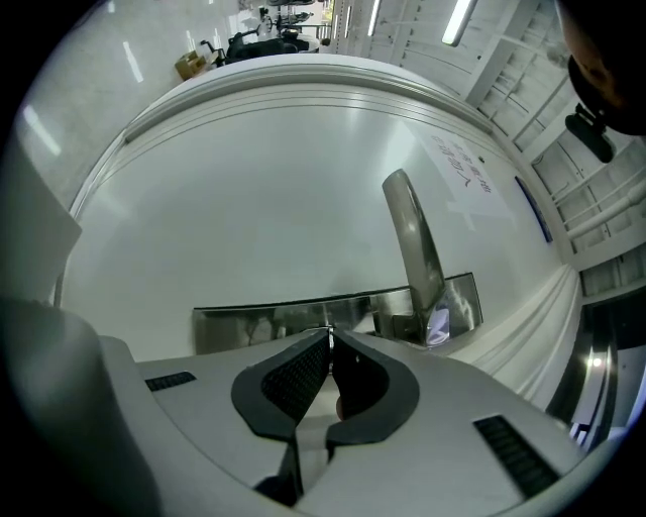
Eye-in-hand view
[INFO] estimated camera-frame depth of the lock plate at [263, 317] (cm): 12.6
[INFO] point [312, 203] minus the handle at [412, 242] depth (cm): 7.0
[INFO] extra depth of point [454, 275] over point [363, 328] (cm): 3.3
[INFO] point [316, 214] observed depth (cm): 17.1
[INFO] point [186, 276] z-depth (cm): 13.5
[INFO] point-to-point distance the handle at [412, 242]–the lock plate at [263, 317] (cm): 13.8
